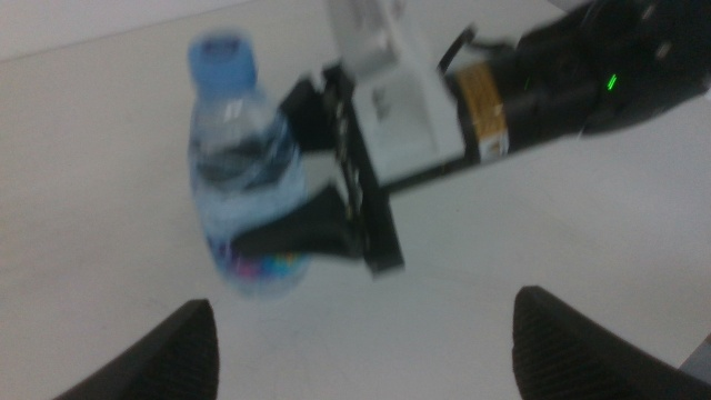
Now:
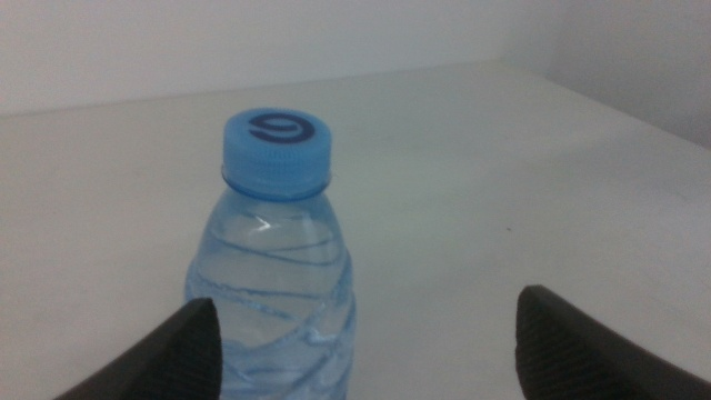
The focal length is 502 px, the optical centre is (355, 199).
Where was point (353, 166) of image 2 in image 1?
hidden
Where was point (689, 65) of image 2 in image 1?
out of view
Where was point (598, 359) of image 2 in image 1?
on the gripper
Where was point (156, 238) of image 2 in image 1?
[158, 191]
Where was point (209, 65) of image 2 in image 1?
out of view
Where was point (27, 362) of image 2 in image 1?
[84, 306]
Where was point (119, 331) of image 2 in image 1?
[145, 276]
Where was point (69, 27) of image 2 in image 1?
out of view
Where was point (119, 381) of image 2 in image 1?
on the gripper
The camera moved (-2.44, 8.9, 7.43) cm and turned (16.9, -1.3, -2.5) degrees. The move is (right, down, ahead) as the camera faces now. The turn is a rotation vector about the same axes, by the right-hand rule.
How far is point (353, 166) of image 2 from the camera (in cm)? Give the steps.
In image 1: hidden, so can't triangulate
Depth ≈ 49.1 cm
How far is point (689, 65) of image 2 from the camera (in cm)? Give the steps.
In image 1: out of view, so can't triangulate
Depth ≈ 72.9 cm
